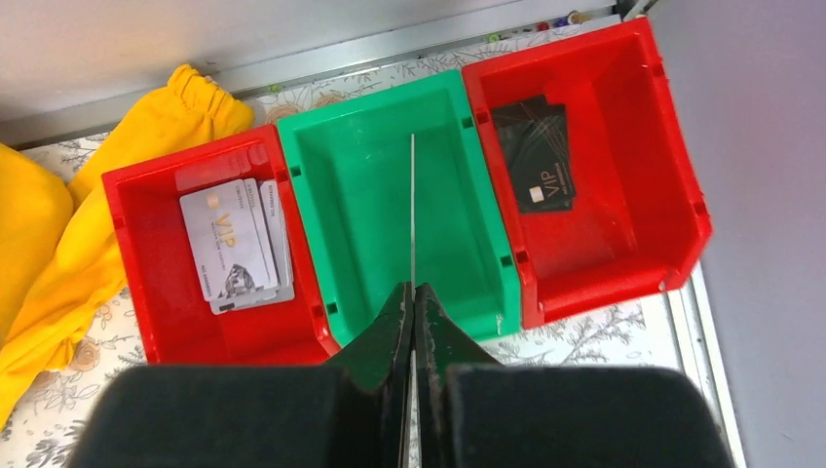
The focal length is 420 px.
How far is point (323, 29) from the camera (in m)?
0.320
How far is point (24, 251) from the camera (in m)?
0.282
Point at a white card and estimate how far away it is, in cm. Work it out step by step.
Location: (222, 233)
Endpoints: (213, 187), (241, 293)
Size in the image = √((241 − 213)² + (293 − 187)²) = 110 px
Real size ≈ 8.6 cm
Distance = focal length × real size / size in the image = 420 × 8.6 / 110 = 32.8 cm
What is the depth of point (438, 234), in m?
0.337
